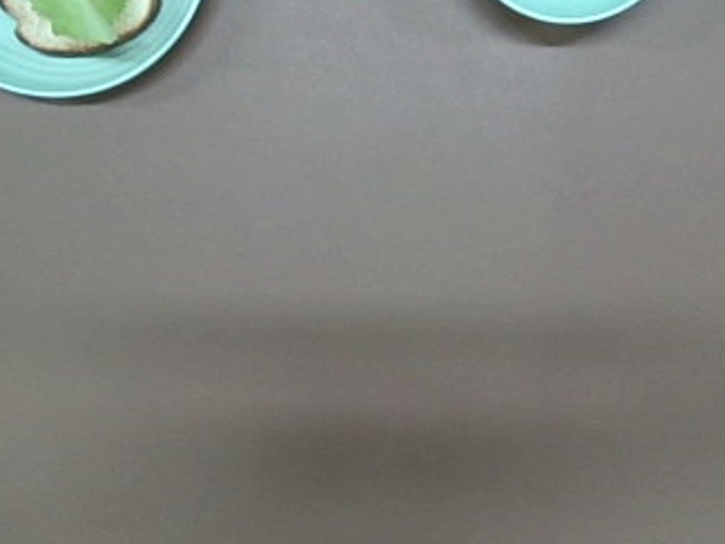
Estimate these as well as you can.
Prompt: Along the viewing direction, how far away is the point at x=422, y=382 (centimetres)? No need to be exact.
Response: 58 cm.

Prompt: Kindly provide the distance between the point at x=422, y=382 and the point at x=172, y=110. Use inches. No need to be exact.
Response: 10 in.

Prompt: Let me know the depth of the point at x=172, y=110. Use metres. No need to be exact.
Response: 0.57 m.

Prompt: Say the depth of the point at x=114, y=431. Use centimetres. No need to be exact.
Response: 60 cm.

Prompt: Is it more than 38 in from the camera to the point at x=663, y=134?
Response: No.

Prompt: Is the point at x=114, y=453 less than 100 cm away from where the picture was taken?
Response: Yes.

